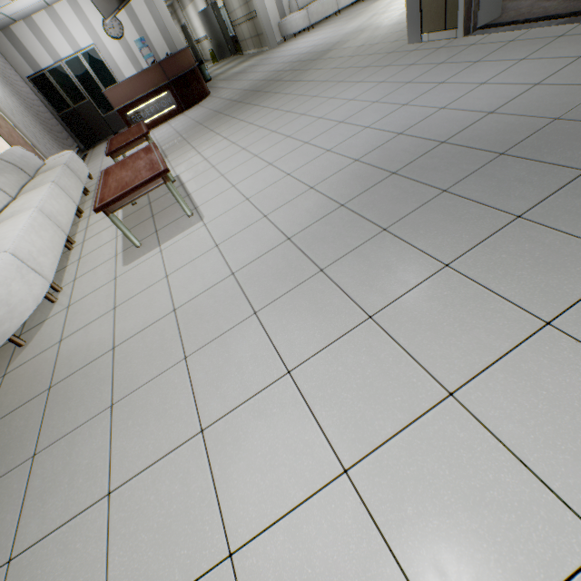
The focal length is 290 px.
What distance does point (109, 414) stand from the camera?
168 centimetres

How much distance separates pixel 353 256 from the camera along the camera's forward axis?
184 cm

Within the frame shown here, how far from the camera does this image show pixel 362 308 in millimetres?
1551

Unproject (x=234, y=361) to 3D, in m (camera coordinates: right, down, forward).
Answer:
(-0.31, 0.40, 1.62)

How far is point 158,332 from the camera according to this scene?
203 cm

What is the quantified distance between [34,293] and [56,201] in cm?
207

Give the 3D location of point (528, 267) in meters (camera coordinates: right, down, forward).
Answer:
(1.12, -0.11, 1.37)

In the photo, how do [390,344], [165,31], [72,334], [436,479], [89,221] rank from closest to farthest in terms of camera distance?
[436,479]
[390,344]
[72,334]
[89,221]
[165,31]

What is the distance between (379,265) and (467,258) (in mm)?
448

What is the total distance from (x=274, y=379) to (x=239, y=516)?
1.83ft

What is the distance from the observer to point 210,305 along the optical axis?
202cm

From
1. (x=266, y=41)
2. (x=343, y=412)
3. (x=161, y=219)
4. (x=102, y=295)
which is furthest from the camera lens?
(x=266, y=41)

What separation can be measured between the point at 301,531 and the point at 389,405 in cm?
55

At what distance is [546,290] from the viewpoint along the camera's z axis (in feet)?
4.16

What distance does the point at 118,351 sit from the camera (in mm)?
2041

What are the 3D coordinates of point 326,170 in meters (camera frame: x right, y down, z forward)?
(0.34, -1.15, 2.77)

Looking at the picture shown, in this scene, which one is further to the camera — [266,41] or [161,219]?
[266,41]

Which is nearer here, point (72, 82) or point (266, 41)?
point (72, 82)

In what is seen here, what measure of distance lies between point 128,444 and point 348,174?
2.50 m

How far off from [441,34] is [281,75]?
3.75 m

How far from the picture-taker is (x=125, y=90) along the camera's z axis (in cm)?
743

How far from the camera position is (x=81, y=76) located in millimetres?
8945

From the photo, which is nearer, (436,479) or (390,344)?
(436,479)
